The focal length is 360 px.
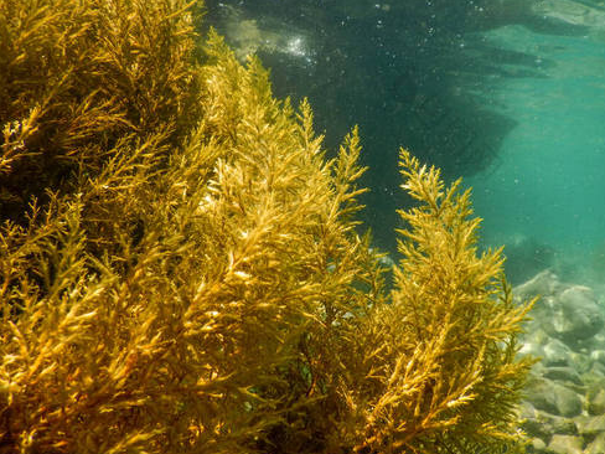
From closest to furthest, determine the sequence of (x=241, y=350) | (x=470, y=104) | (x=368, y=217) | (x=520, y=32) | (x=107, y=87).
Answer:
(x=241, y=350) → (x=107, y=87) → (x=368, y=217) → (x=520, y=32) → (x=470, y=104)

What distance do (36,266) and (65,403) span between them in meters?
1.04

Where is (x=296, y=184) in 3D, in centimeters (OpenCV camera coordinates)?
(-3, -25, 209)

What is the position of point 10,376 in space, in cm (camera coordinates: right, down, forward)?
(-90, 46, 119)

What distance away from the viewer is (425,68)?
19.1 meters

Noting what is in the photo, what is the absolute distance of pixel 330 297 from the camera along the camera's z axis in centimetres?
213

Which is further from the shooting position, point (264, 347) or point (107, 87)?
point (107, 87)

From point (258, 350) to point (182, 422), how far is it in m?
0.39

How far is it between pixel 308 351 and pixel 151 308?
46.4 inches

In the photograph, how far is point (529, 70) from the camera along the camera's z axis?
71.0 ft

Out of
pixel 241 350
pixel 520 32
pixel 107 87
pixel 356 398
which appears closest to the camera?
pixel 241 350

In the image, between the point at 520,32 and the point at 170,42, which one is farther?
the point at 520,32

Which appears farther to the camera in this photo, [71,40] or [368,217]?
[368,217]

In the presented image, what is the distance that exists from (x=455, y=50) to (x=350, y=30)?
19.6 ft

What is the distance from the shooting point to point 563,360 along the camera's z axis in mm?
10779

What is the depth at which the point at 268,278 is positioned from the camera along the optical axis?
1671mm

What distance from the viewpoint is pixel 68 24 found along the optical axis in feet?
7.49

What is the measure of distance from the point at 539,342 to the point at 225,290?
14.3 metres

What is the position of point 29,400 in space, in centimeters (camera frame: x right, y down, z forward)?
(-90, 58, 127)

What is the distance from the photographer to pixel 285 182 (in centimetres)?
175

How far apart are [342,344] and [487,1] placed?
1662 centimetres

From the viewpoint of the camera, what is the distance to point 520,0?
14.1m

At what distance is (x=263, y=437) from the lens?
5.78 ft
